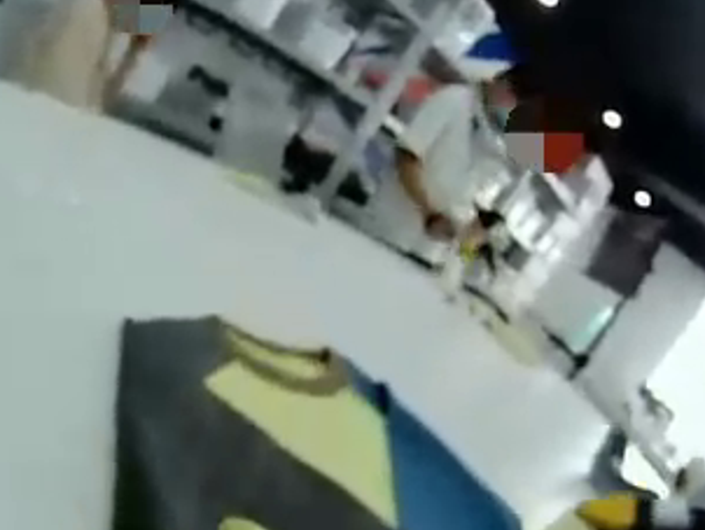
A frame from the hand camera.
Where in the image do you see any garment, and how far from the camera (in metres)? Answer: x=283, y=470, 0.3 metres
